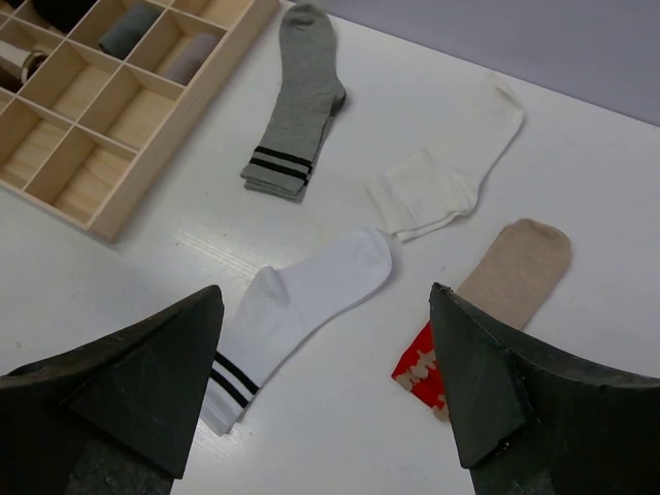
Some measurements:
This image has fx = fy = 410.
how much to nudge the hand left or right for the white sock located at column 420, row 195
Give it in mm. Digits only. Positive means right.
104
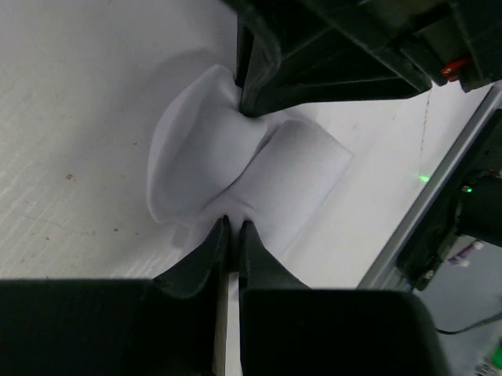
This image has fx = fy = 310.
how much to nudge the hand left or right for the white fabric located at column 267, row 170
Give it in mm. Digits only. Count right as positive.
14
